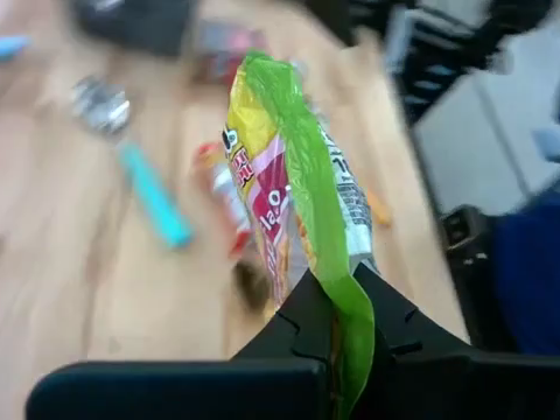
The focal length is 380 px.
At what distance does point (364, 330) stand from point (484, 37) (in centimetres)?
84.3

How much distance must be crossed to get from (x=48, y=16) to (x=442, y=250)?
1.711ft

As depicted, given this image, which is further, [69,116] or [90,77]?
[90,77]

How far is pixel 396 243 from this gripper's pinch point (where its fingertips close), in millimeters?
349

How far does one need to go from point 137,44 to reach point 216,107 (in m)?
0.106

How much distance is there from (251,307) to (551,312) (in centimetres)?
59.8

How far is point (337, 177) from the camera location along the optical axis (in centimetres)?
9.8

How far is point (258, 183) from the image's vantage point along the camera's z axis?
0.402ft

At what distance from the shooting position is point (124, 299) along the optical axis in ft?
0.991

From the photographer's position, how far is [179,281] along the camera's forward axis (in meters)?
0.324

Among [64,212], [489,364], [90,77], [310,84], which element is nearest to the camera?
[489,364]

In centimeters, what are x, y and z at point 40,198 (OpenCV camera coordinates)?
(-19.8, -0.9, 31.8)

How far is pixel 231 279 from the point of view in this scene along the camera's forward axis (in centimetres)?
34.2

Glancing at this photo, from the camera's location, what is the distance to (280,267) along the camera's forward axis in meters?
0.112

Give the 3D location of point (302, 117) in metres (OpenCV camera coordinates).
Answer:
(0.006, -0.025, 0.102)

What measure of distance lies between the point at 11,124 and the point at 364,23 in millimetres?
577

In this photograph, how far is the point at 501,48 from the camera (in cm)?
72.8

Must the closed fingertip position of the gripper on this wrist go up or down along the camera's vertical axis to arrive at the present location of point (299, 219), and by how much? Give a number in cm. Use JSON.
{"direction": "up", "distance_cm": 1.8}

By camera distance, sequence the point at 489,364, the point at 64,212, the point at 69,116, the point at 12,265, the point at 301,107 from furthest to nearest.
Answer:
the point at 69,116 → the point at 64,212 → the point at 12,265 → the point at 301,107 → the point at 489,364

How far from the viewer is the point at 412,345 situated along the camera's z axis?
61 mm

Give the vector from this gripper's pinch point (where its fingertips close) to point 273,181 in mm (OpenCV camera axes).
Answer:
(-17, -29, 5)

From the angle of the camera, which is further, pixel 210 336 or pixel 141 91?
pixel 141 91

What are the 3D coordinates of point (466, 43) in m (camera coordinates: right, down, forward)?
(0.380, -0.339, 0.751)

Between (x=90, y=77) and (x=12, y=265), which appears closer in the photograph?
(x=12, y=265)

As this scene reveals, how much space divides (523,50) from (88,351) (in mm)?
4089

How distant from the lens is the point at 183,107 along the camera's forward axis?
42.3 cm

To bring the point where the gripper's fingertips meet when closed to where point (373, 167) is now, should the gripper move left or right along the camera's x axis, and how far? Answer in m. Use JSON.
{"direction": "right", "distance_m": 0.108}
